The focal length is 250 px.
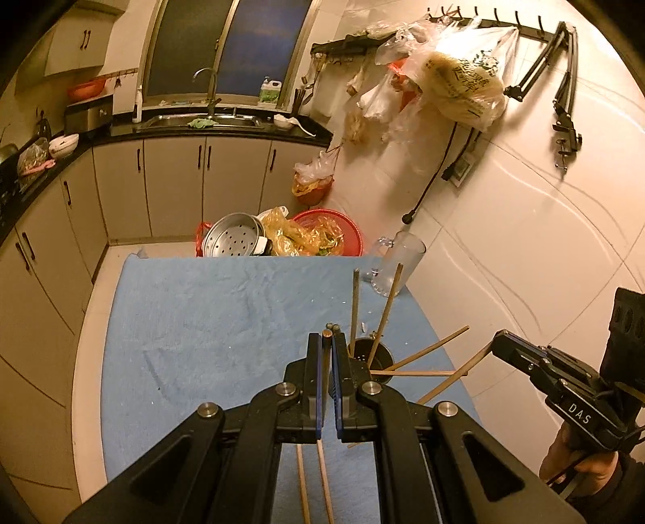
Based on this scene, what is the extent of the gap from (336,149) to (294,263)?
3.026ft

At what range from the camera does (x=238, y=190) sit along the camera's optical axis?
4.475ft

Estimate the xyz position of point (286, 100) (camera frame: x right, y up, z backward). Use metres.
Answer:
(-0.262, 1.293, -1.468)

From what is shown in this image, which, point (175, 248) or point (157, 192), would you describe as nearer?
point (157, 192)

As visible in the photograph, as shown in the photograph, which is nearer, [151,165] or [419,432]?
[419,432]

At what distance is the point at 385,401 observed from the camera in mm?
72

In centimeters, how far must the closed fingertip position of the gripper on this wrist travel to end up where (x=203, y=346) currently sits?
32.5

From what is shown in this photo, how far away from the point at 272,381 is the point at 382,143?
0.928 metres

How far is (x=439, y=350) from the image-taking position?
0.520m

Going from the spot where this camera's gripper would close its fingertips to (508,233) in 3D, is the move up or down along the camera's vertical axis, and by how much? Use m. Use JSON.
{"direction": "up", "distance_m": 0.137}

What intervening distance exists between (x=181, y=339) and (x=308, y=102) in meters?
1.741

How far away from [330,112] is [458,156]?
1.003 metres

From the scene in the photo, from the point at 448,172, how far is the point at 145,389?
0.843 metres

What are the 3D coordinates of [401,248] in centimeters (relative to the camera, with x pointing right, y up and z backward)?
(17.1, 6.1, -51.0)

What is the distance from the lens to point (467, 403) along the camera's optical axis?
1.399 ft

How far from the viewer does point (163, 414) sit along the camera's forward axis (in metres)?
0.267

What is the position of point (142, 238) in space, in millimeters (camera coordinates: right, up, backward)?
(-1214, 261, -1332)

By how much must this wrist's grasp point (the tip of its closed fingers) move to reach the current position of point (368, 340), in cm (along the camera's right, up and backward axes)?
(7.1, -6.4, -23.6)

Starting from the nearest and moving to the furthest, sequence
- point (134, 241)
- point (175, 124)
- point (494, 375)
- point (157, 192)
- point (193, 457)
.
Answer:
point (193, 457) → point (494, 375) → point (175, 124) → point (157, 192) → point (134, 241)

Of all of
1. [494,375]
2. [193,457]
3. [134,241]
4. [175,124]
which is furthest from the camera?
[134,241]

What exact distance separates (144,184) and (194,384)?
4.349 feet

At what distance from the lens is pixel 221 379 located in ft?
1.125

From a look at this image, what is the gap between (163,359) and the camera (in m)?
0.328

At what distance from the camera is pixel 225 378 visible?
34.8cm

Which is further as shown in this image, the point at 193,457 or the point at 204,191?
the point at 204,191

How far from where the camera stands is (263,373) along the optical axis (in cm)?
37.5

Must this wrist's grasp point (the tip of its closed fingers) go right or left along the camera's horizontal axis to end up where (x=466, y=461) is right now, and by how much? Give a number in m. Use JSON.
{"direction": "right", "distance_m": 0.038}
